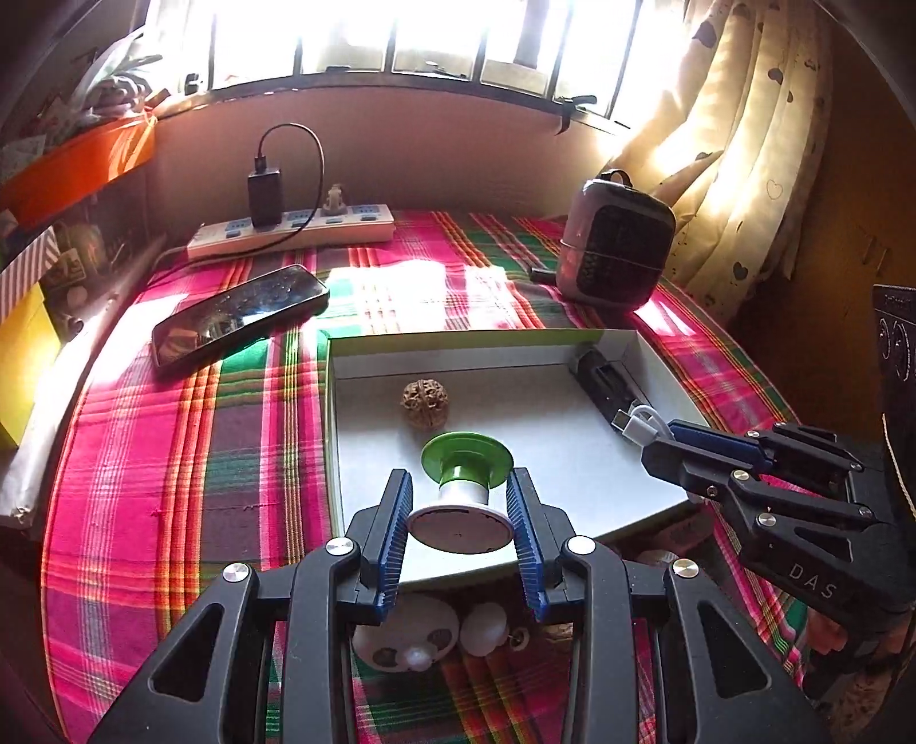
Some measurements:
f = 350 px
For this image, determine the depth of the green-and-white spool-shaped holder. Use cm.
Approx. 10.7 centimeters
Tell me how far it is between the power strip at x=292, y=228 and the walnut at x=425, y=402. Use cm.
Approx. 28.9 centimeters
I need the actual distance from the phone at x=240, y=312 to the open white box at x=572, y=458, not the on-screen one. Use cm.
Approx. 27.4 centimeters
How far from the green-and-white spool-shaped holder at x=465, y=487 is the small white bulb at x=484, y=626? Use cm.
Approx. 6.8 centimeters
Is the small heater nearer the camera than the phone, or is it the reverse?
The phone
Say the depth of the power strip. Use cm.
Approx. 33.7 centimeters
